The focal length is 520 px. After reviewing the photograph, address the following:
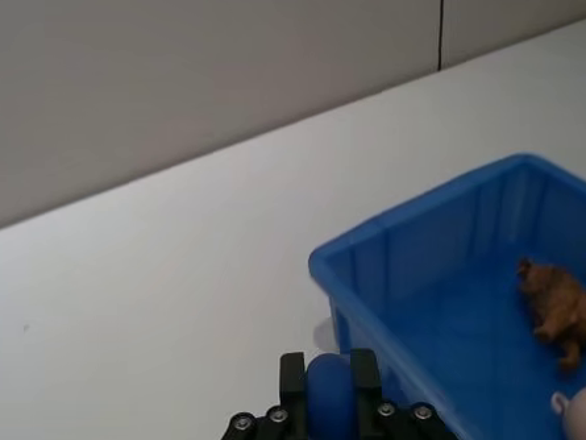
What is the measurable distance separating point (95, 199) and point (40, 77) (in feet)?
0.365

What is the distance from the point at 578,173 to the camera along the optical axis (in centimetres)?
43.1

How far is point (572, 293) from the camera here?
29.2 centimetres

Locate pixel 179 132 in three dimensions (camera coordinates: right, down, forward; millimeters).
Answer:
(-106, -82, 485)

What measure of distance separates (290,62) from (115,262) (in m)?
0.256

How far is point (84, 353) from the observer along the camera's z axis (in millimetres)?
328

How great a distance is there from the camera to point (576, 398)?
0.248 meters

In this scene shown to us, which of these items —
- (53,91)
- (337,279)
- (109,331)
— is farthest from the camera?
(53,91)

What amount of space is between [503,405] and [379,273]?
93 millimetres

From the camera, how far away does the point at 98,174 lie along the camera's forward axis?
0.464 m

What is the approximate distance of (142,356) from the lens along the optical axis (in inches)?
12.75

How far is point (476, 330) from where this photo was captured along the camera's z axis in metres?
0.310

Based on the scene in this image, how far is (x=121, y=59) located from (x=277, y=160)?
0.523 feet

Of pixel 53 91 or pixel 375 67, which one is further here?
pixel 375 67

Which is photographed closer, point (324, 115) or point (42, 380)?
point (42, 380)

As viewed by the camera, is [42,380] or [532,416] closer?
[532,416]

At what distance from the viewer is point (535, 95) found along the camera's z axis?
53.6 centimetres

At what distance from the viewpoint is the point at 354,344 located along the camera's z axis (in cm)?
27.6

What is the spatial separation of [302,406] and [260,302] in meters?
0.193

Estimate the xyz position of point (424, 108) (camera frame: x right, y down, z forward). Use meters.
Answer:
(0.137, -0.116, 0.533)

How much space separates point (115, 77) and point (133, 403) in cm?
26.4

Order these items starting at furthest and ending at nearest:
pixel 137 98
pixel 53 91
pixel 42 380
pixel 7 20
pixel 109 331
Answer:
1. pixel 137 98
2. pixel 53 91
3. pixel 7 20
4. pixel 109 331
5. pixel 42 380

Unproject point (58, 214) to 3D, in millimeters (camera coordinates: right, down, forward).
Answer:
(-198, -5, 440)
